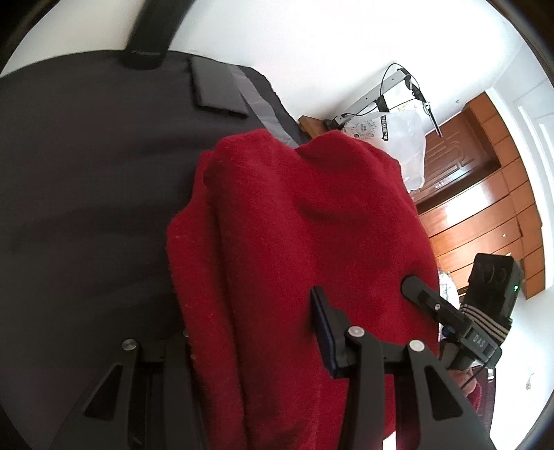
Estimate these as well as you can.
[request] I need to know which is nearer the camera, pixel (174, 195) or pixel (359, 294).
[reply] pixel (359, 294)
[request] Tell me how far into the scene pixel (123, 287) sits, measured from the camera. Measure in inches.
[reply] roughly 4.4 in
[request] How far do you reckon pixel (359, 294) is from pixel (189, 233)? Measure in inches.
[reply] roughly 4.4 in
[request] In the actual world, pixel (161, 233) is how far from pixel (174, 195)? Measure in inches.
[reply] roughly 1.4 in
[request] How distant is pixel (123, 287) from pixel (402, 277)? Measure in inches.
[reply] roughly 7.7 in
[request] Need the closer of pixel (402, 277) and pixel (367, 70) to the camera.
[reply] pixel (402, 277)
